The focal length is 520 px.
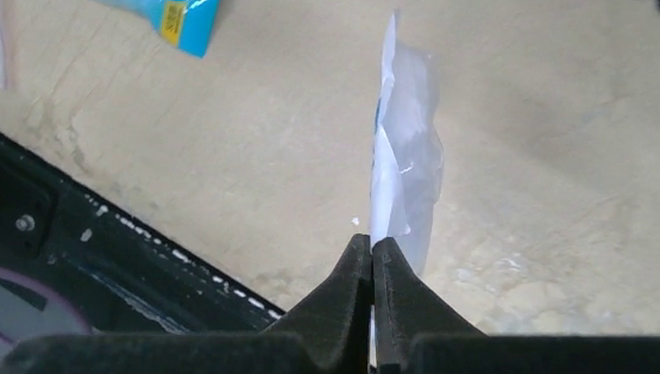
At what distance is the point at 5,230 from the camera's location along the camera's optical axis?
0.458 m

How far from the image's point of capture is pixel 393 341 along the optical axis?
0.077 m

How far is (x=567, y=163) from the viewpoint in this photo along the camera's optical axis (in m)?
0.305

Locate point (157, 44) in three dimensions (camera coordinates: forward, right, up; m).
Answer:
(0.376, -0.120, 0.100)

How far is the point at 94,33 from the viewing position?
39.0 centimetres

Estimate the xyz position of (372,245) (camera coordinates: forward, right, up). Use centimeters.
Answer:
(13.1, 1.1, -1.5)

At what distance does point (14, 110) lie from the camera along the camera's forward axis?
0.434 metres

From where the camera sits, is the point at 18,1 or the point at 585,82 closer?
the point at 585,82

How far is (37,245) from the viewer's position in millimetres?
451

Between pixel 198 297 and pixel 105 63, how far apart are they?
189 millimetres

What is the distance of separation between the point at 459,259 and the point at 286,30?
7.51 inches

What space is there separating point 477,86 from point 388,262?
0.225 metres

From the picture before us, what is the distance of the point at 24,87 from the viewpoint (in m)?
0.424

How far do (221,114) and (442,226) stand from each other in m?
0.174

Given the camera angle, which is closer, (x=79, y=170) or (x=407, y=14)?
(x=407, y=14)

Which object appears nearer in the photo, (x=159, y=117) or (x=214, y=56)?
(x=214, y=56)

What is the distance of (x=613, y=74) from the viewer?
28.4 centimetres

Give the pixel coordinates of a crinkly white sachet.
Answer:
(400,153)
